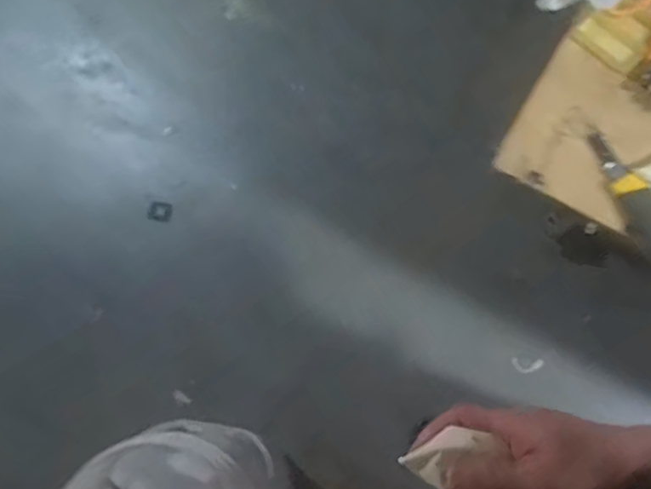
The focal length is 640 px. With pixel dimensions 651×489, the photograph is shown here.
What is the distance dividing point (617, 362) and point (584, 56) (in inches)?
32.36

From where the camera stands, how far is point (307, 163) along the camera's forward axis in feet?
5.21

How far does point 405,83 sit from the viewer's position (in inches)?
62.83

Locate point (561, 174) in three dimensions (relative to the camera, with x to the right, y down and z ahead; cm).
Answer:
(24.5, -7.2, 61.5)

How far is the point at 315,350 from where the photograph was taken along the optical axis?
1.40 meters

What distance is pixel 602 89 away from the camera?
621 mm

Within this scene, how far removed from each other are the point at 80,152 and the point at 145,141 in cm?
15.1

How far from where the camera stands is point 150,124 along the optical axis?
1.74m

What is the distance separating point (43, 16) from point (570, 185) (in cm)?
162.3

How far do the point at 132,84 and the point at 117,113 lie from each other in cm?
9.2

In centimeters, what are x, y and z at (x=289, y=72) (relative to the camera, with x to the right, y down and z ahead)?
(-7.2, -44.8, 170.5)

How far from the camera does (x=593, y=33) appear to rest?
2.048 ft

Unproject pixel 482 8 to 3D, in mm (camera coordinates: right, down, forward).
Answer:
(405, -601, 1548)

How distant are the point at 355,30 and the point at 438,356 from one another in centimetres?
88.2

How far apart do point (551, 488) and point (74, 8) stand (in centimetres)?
181.5

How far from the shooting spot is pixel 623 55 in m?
0.62

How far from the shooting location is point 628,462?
1.248 ft

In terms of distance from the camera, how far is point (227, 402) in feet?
4.71
